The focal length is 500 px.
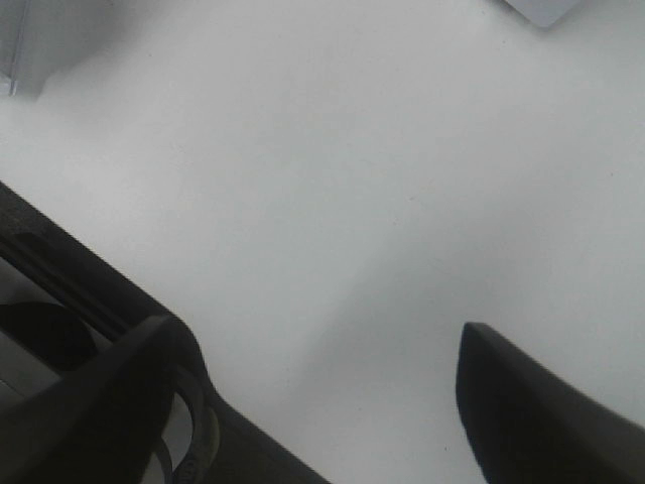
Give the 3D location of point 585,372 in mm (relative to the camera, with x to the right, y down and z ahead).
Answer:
(188, 106, 364)

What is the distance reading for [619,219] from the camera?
375mm

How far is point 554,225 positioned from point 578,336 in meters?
0.081

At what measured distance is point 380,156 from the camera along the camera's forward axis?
1.180 feet

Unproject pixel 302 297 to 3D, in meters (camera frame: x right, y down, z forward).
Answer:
(-0.014, 0.051, 0.347)

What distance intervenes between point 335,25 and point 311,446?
0.960 feet

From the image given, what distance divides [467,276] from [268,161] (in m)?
0.163

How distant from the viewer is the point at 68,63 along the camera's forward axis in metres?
0.343

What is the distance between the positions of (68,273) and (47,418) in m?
0.286

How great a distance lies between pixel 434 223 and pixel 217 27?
0.206 meters

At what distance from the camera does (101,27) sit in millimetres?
347

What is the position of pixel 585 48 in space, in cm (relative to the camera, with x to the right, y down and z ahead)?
(19.6, -13.1, 38.1)

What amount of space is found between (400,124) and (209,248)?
6.35 inches

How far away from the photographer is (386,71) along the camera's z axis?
365mm

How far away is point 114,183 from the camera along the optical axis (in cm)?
34.1

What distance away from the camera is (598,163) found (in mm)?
376

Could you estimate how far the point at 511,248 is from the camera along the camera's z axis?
14.37 inches

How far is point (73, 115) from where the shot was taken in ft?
1.120
